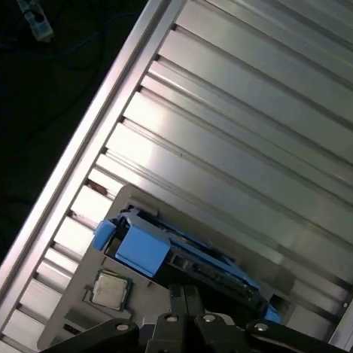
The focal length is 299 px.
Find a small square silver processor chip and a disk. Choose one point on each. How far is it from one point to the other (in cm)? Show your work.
Small square silver processor chip: at (110, 289), depth ~ 31.1 cm
Disk: at (171, 252), depth ~ 17.6 cm
Difference in the image plane ~ 9.2 cm
Depth difference = 31.1 - 17.6 = 13.5 cm
Straight-line distance = sqrt(difference in the image plane**2 + depth difference**2) = sqrt(9.2**2 + 13.5**2) = 16.3 cm
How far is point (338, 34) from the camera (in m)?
0.334
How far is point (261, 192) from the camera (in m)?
0.333
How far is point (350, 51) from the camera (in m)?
0.334
